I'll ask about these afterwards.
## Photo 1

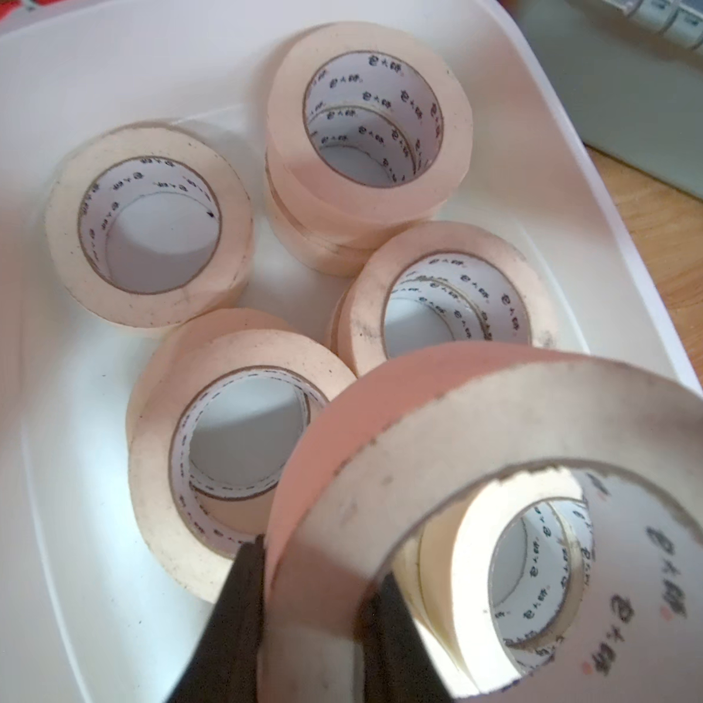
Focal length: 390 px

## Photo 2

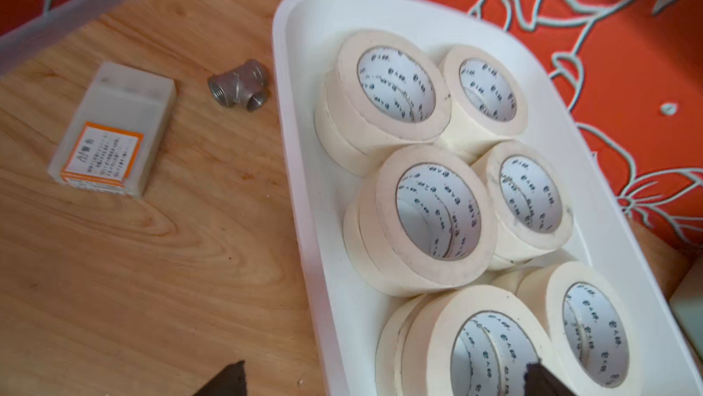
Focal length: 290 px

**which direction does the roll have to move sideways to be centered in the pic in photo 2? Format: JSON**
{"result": "left"}

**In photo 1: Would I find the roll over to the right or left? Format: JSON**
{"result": "left"}

